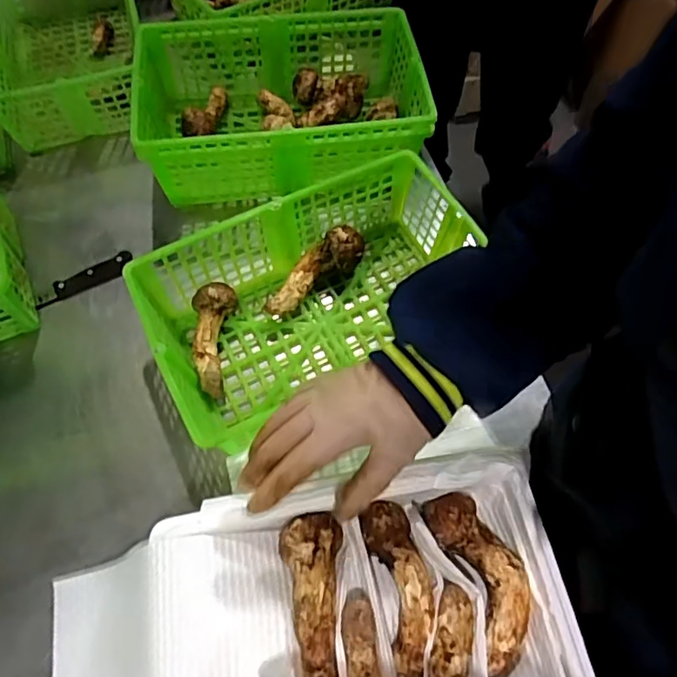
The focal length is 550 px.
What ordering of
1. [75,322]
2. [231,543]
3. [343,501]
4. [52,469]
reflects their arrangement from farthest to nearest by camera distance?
[75,322], [52,469], [231,543], [343,501]

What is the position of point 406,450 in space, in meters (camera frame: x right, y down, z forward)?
(0.047, 0.077, 0.379)

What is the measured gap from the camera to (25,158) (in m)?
0.745

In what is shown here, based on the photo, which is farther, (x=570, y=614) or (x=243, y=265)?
(x=243, y=265)

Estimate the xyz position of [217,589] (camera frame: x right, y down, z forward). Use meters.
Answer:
(-0.088, 0.182, 0.398)

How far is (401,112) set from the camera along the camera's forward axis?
2.359 ft

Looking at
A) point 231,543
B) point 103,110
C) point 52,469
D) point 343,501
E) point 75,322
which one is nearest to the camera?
point 343,501

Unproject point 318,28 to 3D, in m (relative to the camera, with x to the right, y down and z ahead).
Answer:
(-0.026, -0.396, 0.701)

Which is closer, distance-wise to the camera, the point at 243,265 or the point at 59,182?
the point at 243,265

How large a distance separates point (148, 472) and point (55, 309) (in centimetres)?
22.9

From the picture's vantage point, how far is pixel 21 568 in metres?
0.520

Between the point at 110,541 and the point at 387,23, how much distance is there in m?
0.684

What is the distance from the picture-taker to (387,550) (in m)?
0.415

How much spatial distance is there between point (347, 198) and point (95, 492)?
413 millimetres

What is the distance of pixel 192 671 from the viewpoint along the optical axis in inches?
14.87

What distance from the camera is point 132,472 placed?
0.564m

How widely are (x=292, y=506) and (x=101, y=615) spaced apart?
0.215 m

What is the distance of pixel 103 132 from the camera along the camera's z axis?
29.41 inches

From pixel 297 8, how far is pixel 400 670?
31.41 inches

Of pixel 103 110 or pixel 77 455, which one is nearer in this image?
pixel 77 455

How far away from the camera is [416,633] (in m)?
0.399

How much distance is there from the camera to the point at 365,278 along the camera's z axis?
65.8cm

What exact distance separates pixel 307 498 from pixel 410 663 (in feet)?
0.446
